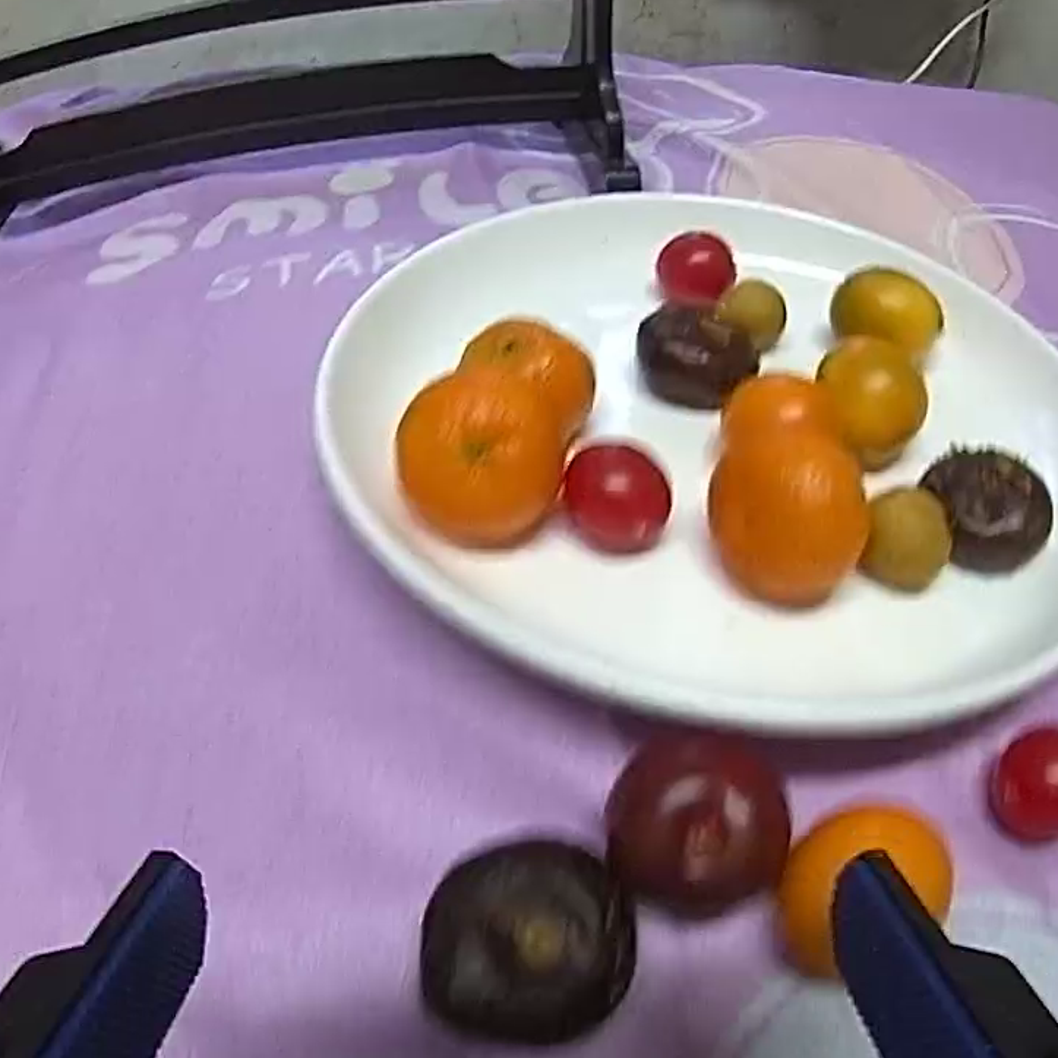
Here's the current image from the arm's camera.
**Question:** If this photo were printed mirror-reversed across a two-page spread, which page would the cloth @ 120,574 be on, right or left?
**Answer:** right

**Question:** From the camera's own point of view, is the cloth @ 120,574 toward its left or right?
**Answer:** left

